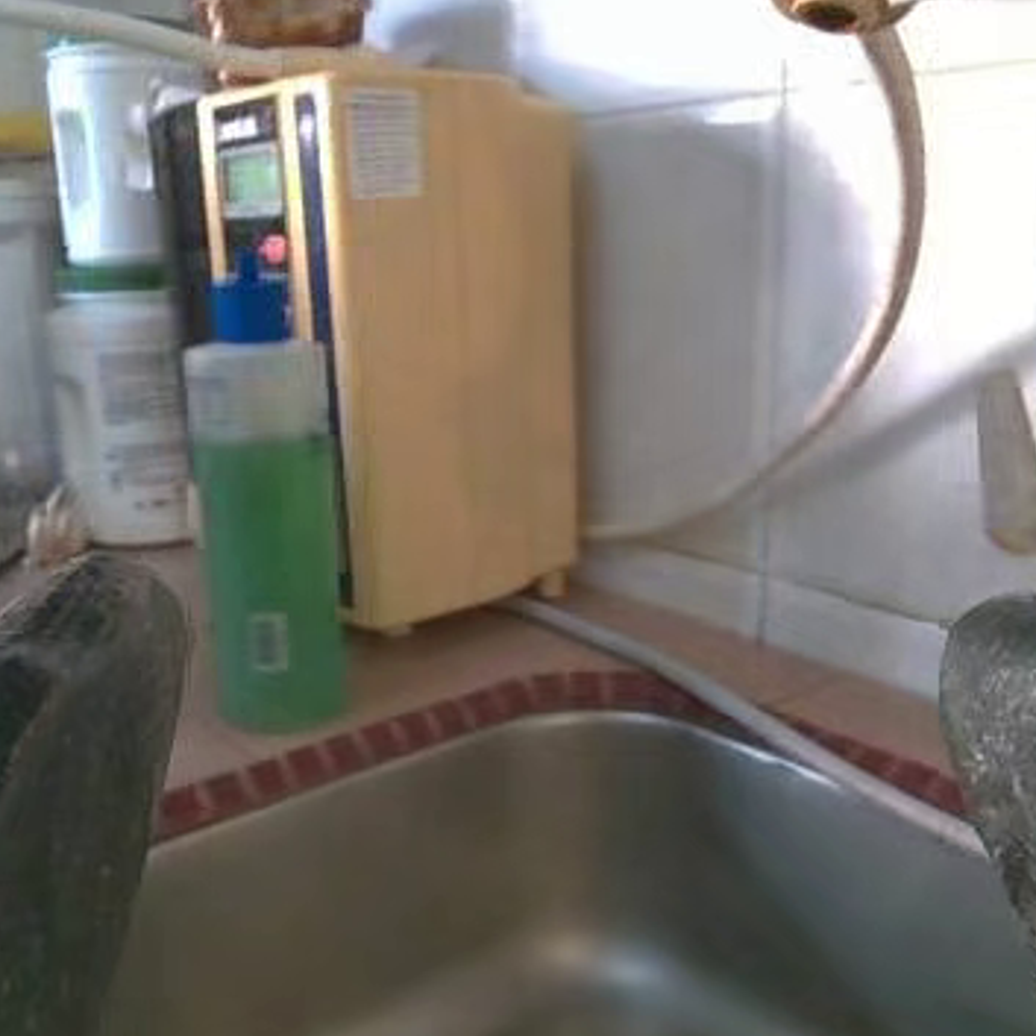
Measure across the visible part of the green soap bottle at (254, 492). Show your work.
Physical size ≈ 5.8 cm
Endpoints: (198, 498), (333, 485)
Size in the image = √((333 − 198)² + (498 − 485)²) = 136 px
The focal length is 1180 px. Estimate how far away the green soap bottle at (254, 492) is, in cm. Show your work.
Depth = focal length × physical size / size in the image = 1180 × 5.8 / 136 = 50.3 cm
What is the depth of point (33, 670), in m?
0.074
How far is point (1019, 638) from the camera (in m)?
0.090
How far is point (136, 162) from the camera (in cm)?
78.0
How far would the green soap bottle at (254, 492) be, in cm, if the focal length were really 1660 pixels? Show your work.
Depth = focal length × physical size / size in the image = 1660 × 5.8 / 136 = 70.8 cm
